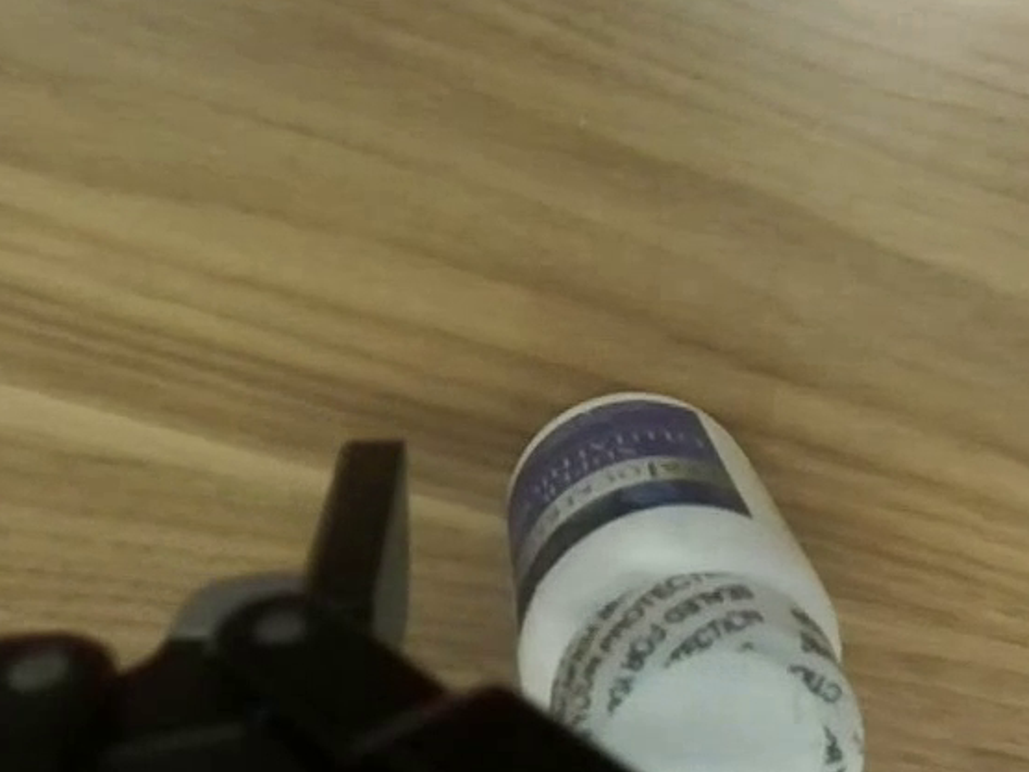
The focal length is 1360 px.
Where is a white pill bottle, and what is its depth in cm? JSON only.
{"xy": [681, 634], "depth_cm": 17.1}
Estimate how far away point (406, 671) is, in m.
0.109
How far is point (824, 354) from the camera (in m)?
0.250
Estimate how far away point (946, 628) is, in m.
0.265
